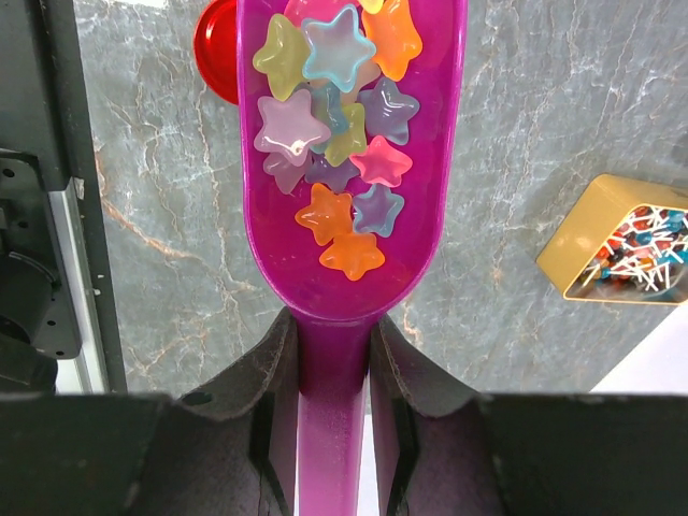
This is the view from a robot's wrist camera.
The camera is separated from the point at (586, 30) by 29.2cm.
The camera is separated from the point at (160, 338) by 39.9cm.
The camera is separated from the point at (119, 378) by 43.3cm.
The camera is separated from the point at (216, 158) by 29.5cm.
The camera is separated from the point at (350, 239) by 11.9cm.
